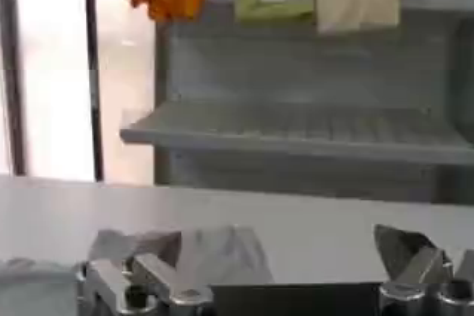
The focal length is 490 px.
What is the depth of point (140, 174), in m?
1.824
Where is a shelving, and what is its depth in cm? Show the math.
Pixel: (321, 131)
Opposite edges: (142, 119), (464, 140)
Apparent span = √((464 - 142)² + (140 - 119)²) = 323 px
Actual span ≈ 85.3 cm
Distance from the camera = focal length · actual span / apparent span = 490 · 85.3 / 323 = 129.4 cm
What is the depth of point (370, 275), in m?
0.483
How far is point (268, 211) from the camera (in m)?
0.616
